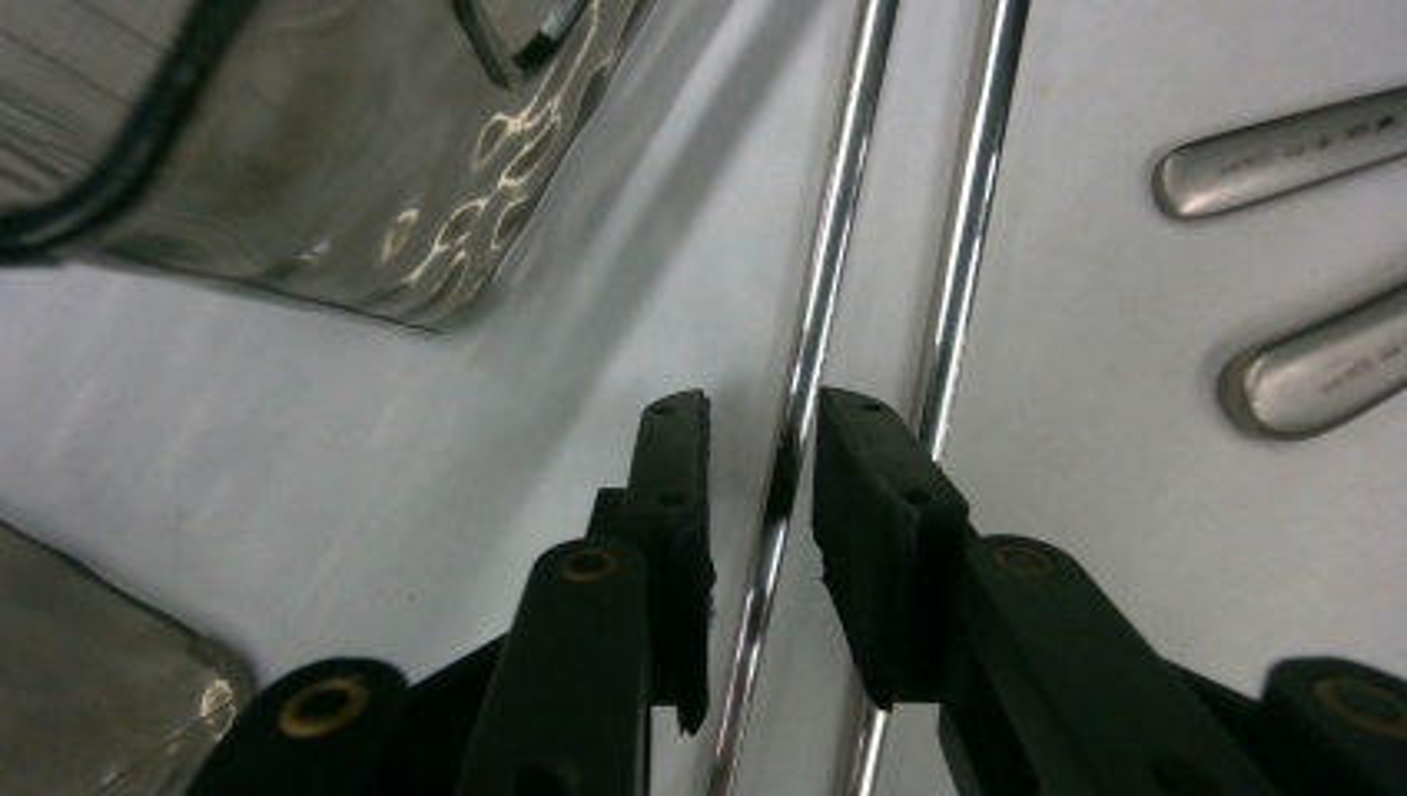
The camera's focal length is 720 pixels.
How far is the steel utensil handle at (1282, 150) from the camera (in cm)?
12.3
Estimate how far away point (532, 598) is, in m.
0.063
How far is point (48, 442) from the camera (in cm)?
11.6
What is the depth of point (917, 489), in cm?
7.5
